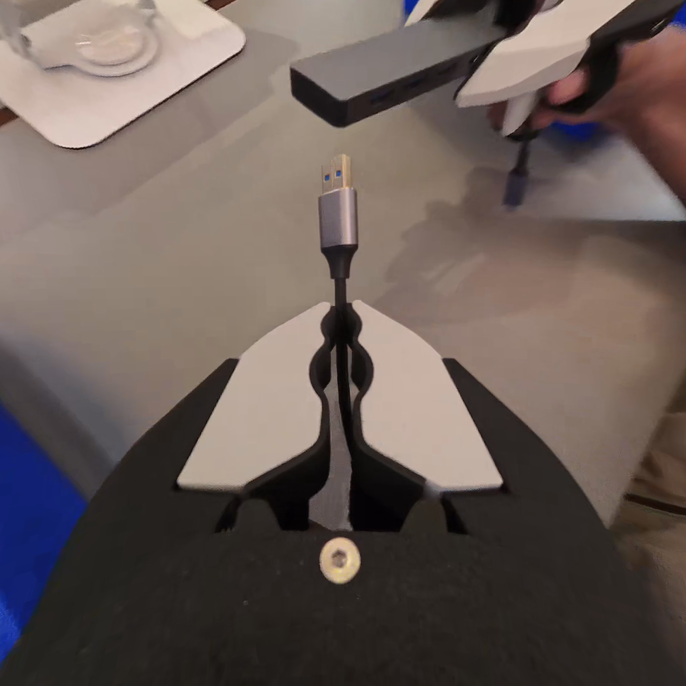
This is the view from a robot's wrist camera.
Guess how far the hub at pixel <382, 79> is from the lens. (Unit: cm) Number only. 12.0
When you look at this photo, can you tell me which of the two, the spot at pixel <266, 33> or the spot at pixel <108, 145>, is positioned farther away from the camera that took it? spot at pixel <266, 33>
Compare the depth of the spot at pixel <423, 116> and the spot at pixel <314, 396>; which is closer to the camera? spot at pixel <314, 396>
